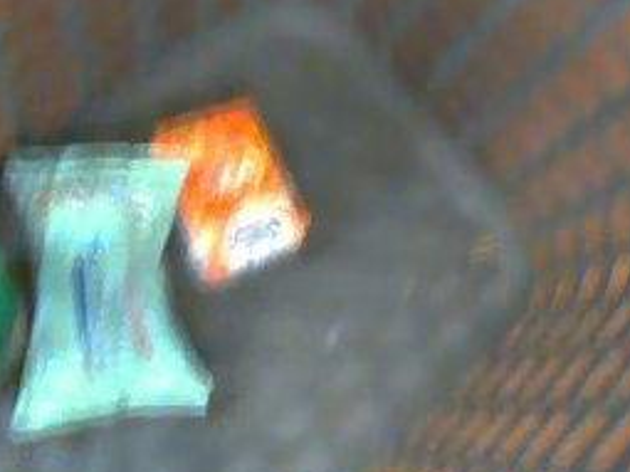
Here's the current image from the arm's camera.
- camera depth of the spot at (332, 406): 0.42 m
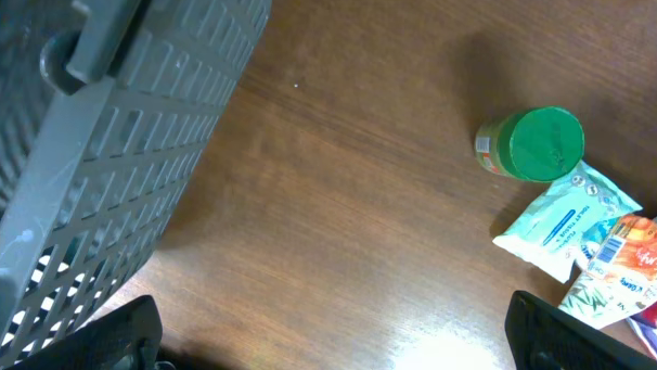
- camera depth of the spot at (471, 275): 0.40 m
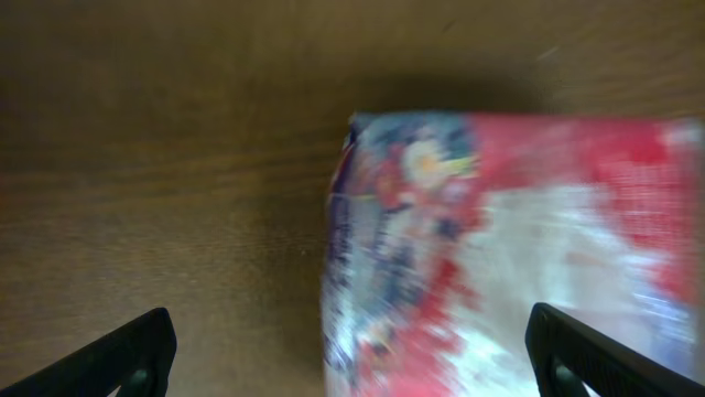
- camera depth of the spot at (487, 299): 0.12 m
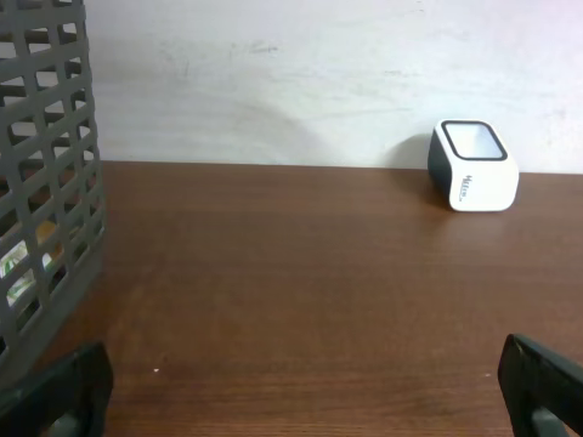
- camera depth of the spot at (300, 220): 0.48 m
